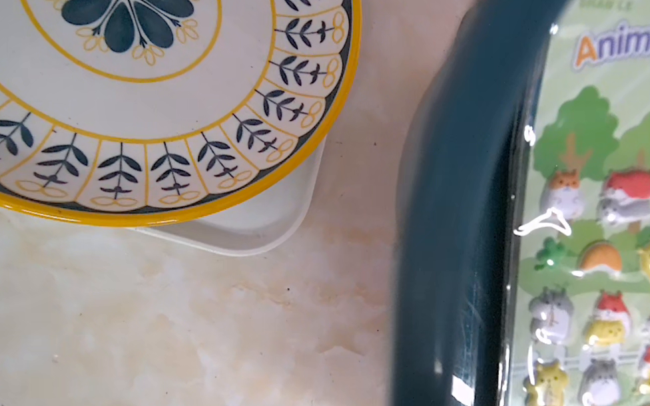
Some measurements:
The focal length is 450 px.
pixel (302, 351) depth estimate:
22.7 centimeters
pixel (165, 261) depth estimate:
21.7 centimeters
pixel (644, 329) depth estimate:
9.3 centimeters
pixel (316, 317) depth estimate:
23.2 centimeters
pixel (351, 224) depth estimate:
24.7 centimeters
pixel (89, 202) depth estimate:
18.7 centimeters
